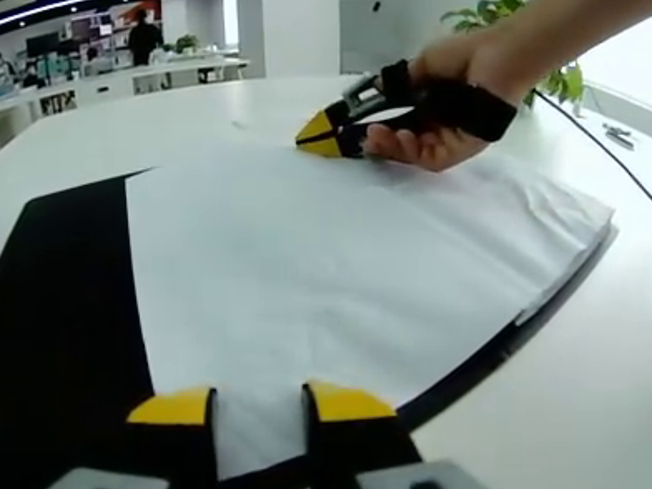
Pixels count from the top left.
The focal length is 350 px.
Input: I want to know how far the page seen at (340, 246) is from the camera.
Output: From the viewpoint of this photo, the page seen at (340, 246) is 20.1 centimeters away.
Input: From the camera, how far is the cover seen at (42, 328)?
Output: The cover seen at (42, 328) has a depth from the camera of 13.2 centimeters.
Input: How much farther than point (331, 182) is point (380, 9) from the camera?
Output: Behind point (331, 182), at a greater camera distance, sits point (380, 9), by 261.1 centimeters.
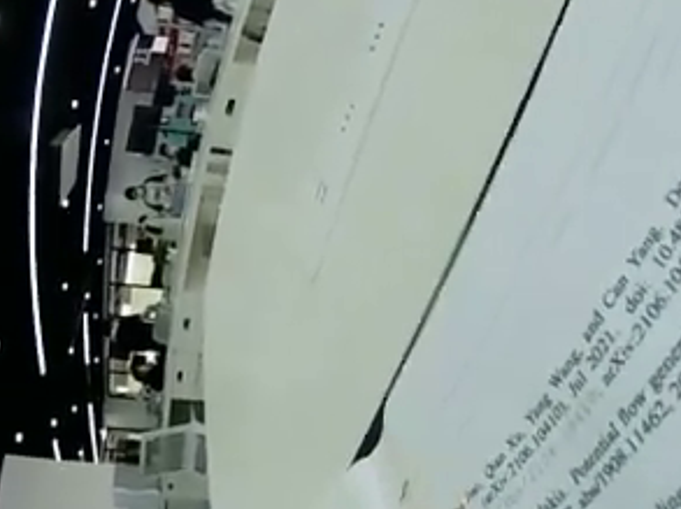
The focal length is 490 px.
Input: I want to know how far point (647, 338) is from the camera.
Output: From the viewpoint of this photo, point (647, 338) is 5.7 centimeters away.
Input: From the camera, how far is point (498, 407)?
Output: Point (498, 407) has a depth from the camera of 8.3 centimeters.
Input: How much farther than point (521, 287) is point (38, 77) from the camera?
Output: Behind point (521, 287), at a greater camera distance, sits point (38, 77), by 401.1 centimeters.
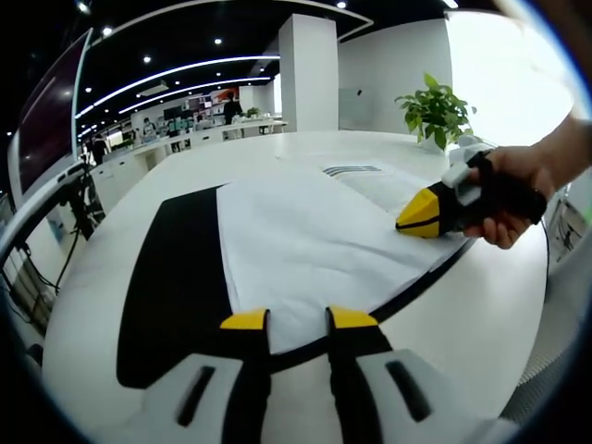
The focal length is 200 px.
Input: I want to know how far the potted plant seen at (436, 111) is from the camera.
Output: From the viewpoint of this photo, the potted plant seen at (436, 111) is 57.3 centimeters away.
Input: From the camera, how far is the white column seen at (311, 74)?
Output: The white column seen at (311, 74) has a depth from the camera of 225.2 centimeters.
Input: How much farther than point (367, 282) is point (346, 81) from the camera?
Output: Behind point (367, 282), at a greater camera distance, sits point (346, 81), by 283.4 centimeters.
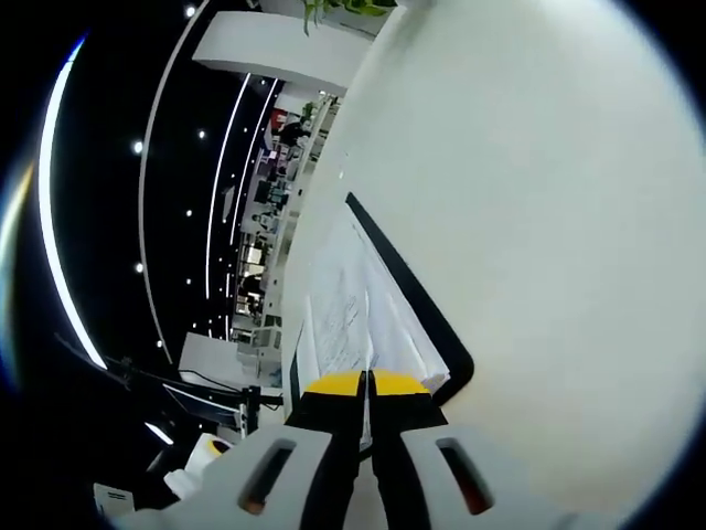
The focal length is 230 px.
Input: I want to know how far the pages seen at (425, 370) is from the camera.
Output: From the viewpoint of this photo, the pages seen at (425, 370) is 11.9 centimeters away.
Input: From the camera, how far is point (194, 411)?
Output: Point (194, 411) has a depth from the camera of 54.4 centimeters.
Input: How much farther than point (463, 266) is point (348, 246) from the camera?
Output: Behind point (463, 266), at a greater camera distance, sits point (348, 246), by 16.6 centimeters.
